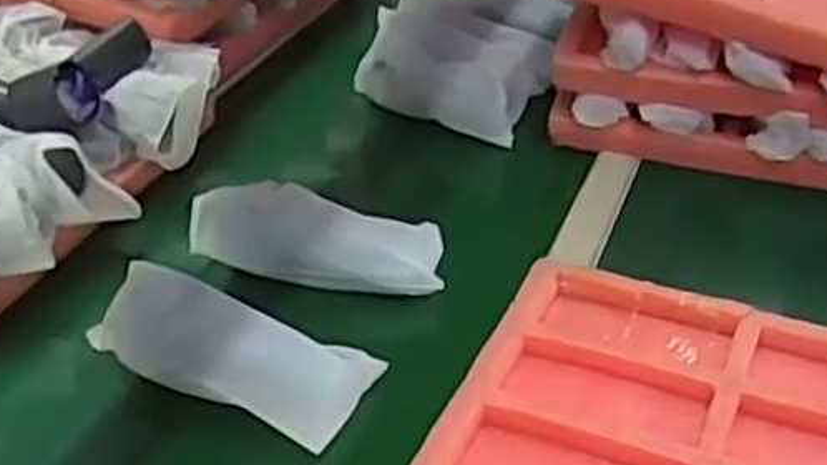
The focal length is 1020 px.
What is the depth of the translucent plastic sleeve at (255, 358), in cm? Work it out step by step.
Opposite edges: (111, 300), (354, 411)
Physical size ≈ 18.5 cm
Size in the image = sqrt((354 - 111)^2 + (411 - 300)^2) = 267 px
Distance = focal length * physical size / size in the image = 1020 * 18.5 / 267 = 70.7 cm
